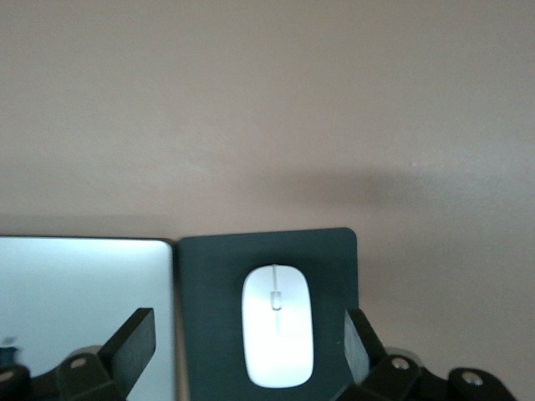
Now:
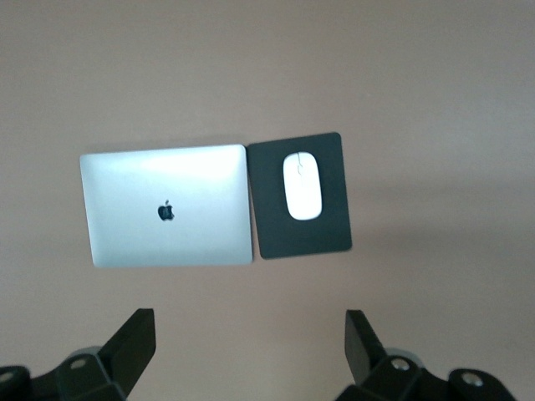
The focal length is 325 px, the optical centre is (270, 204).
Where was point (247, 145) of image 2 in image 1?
[176, 240]
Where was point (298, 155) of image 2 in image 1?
[274, 271]
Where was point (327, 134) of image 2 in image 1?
[330, 231]
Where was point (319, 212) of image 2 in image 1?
[309, 375]
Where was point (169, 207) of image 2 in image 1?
[11, 350]
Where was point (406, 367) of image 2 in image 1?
on the gripper
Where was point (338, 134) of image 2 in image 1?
[351, 232]
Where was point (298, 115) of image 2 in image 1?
[279, 191]
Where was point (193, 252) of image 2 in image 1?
out of view
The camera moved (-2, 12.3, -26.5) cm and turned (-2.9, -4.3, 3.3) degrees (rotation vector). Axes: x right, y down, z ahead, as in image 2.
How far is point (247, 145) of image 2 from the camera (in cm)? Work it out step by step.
In image 1: (176, 240)
Lens distortion: small
Corrected for the turn = (176, 240) rotated by (2.9, 4.3, -3.3) degrees = (204, 227)
Parallax in y = 227 - 145 = 82 px
Pixels from centre = 227 - 204 = 23 px
Depth = (focal length * move down - pixels from centre * move ahead) / parallax = (325 * 12.3 - 23 * (-26.5)) / 82 = (3997.5 - (-609.5)) / 82 = 4607 / 82 = 56.2 cm
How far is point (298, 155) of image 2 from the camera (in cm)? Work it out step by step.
In image 1: (274, 271)
Lens distortion: small
Corrected for the turn = (274, 271) rotated by (2.9, 4.3, -3.3) degrees = (302, 253)
Parallax in y = 253 - 155 = 98 px
Pixels from centre = 253 - 204 = 49 px
Depth = (focal length * move down - pixels from centre * move ahead) / parallax = (325 * 12.3 - 49 * (-26.5)) / 98 = (3997.5 - (-1298.5)) / 98 = 5296 / 98 = 54.0 cm
